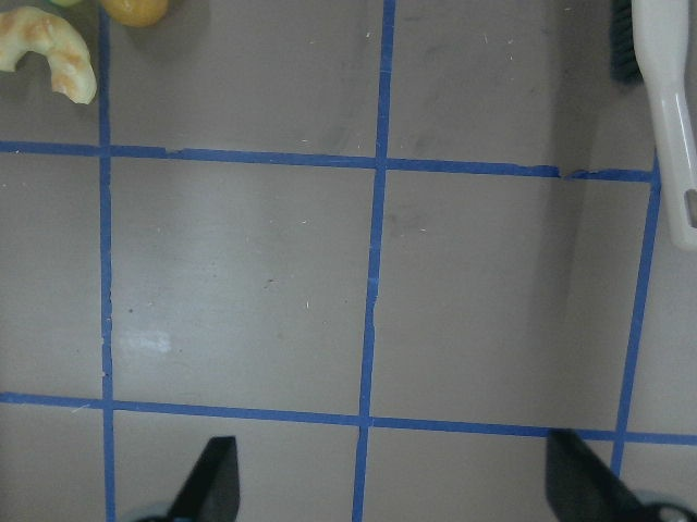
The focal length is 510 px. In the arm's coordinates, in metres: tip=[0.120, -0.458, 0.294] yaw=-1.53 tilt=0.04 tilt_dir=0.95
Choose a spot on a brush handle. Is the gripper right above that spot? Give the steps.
Brush handle: at (659, 21)
Going straight down, the gripper lands at: (377, 299)
Gap right in the image ≈ 0.209 m
Gap up in the image ≈ 0.212 m
Image right, in the arm's axes = (cos(yaw), sin(yaw)) = (cos(-1.53), sin(-1.53)) = (0.041, -0.999)
Image up, in the arm's axes = (-sin(yaw), cos(yaw)) = (0.999, 0.041)
Move = gap right × image right + gap up × image up = 0.209 × (0.041, -0.999) + 0.212 × (0.999, 0.041) = (0.220, -0.200) m
Goal = tip + move = (0.120, -0.458) + (0.220, -0.200) = (0.340, -0.658) m
Length of the move = √(0.220² + (-0.200)²) = 0.297 m
Lined up (within 0.02 m)? 0.297 ≥ 0.02, so no
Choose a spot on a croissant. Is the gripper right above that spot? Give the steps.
Croissant: at (27, 27)
Going straight down, the gripper lands at: (377, 299)
Gap right in the image ≈ -0.281 m
Gap up in the image ≈ 0.237 m
Image right, in the arm's axes = (cos(yaw), sin(yaw)) = (cos(-1.53), sin(-1.53)) = (0.041, -0.999)
Image up, in the arm's axes = (-sin(yaw), cos(yaw)) = (0.999, 0.041)
Move = gap right × image right + gap up × image up = -0.281 × (0.041, -0.999) + 0.237 × (0.999, 0.041) = (0.225, 0.290) m
Goal = tip + move = (0.120, -0.458) + (0.225, 0.290) = (0.345, -0.168) m
Length of the move = √(0.225² + 0.290²) = 0.367 m
Lined up (within 0.02 m)? 0.367 ≥ 0.02, so no
